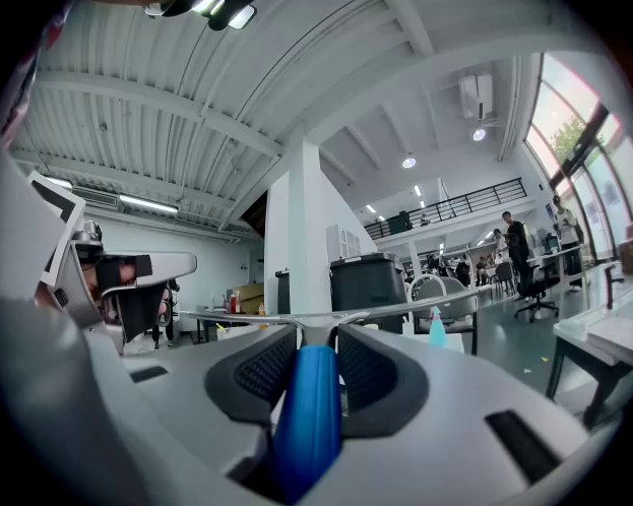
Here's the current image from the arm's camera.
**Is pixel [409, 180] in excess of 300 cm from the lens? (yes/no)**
Yes.

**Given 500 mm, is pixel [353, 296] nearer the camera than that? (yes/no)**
No.

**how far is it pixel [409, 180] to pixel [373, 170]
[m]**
Just about 1.704 m.

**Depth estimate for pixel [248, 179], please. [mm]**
Somewhere near 2151 mm.

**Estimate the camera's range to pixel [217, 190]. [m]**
Close to 2.392 m.

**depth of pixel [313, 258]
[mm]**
Around 1092 mm.

